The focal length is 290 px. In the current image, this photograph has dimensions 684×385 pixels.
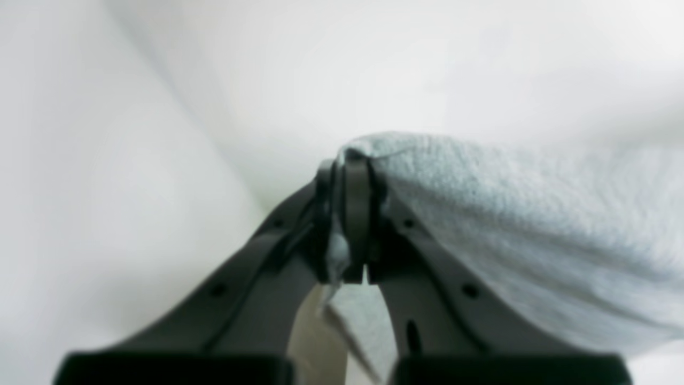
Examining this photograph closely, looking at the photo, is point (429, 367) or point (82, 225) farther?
point (82, 225)

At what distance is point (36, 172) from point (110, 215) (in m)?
0.068

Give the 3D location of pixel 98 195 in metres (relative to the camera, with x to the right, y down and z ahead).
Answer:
(-0.249, 0.000, 0.286)

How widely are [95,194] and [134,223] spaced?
0.152 ft

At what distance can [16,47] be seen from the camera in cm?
24.0

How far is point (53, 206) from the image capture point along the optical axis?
10.17 inches

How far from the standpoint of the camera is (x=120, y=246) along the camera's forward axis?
301 mm

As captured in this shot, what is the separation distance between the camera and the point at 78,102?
0.276m

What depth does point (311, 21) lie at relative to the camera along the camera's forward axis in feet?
0.980

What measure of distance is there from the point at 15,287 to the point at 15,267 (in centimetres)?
1.7

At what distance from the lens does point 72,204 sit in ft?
0.884

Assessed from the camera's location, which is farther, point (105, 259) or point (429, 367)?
point (105, 259)

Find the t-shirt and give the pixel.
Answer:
[507, 224]

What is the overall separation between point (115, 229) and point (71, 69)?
0.159 meters

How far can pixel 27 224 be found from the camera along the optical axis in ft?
0.798

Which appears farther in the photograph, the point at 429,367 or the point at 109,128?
the point at 109,128

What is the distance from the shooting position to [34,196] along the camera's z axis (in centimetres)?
24.8

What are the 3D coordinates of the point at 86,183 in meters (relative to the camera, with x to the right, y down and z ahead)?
(-0.254, -0.012, 0.280)
